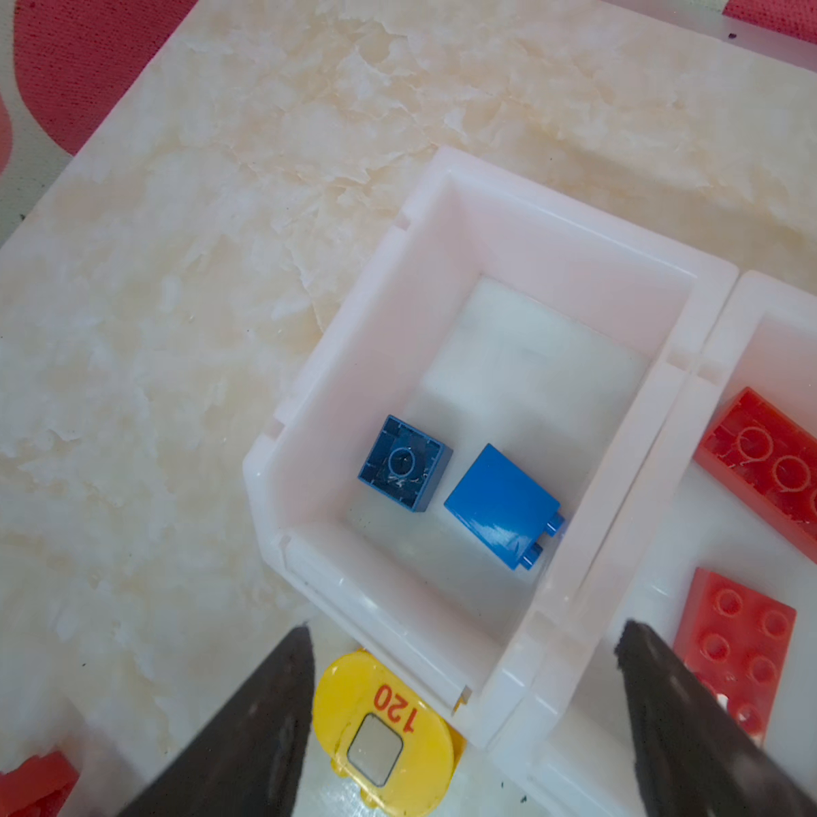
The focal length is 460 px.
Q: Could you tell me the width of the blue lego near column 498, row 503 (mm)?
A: To fit around the blue lego near column 498, row 503, the fingers should spread 38 mm.
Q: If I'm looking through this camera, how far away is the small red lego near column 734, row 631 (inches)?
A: The small red lego near column 734, row 631 sits 6.9 in from the camera.
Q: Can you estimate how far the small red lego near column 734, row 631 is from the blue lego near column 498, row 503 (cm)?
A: As the crow flies, the blue lego near column 498, row 503 to the small red lego near column 734, row 631 is 10.0 cm.
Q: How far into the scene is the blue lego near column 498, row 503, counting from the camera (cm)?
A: In this image, the depth of the blue lego near column 498, row 503 is roughly 19.1 cm.
